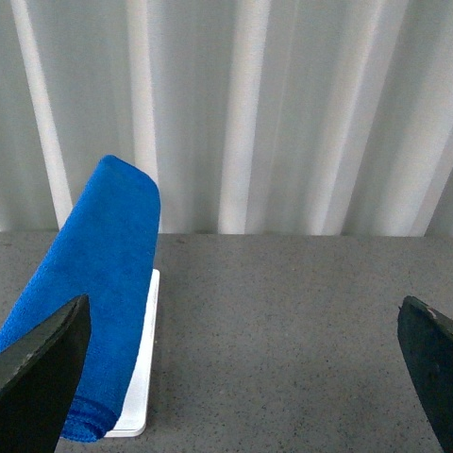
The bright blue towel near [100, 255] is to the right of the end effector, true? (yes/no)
no
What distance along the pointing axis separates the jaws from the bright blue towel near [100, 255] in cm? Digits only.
16.1
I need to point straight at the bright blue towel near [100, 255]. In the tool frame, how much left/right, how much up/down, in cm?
left: 8.9, then down: 8.8
